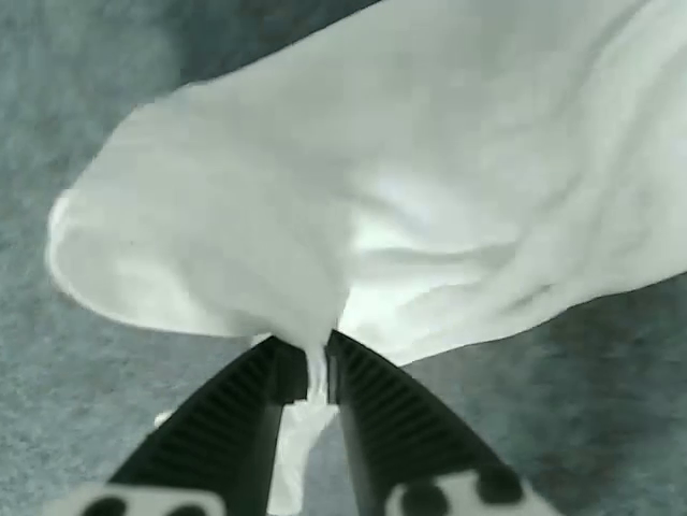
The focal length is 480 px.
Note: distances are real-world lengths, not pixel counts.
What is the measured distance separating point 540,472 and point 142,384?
0.186 m

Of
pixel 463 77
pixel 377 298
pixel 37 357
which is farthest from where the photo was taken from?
pixel 37 357

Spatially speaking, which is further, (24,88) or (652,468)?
(652,468)

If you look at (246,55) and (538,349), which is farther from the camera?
(538,349)

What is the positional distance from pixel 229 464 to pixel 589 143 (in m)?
0.148

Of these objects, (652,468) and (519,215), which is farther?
(652,468)

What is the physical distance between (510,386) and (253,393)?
0.474 ft

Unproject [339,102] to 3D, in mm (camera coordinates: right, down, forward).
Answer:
(-1, -50, 156)

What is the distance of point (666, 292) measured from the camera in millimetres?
194

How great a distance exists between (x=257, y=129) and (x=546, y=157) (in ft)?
0.319

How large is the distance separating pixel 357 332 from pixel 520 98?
0.321 feet

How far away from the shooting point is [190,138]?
0.517ft

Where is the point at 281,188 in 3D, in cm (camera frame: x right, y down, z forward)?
(-2.0, -2.4, 16.3)

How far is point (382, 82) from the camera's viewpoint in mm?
154

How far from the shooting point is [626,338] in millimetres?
202

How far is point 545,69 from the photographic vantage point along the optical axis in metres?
0.154

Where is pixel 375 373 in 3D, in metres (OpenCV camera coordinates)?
(0.008, 0.026, 0.109)

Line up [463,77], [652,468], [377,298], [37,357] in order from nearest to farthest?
[463,77] < [377,298] < [37,357] < [652,468]

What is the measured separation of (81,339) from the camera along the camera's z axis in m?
0.198

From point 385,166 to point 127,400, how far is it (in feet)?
0.490

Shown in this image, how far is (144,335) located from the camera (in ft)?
0.647

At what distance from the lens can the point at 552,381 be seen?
21.0 centimetres

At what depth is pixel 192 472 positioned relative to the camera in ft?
0.269
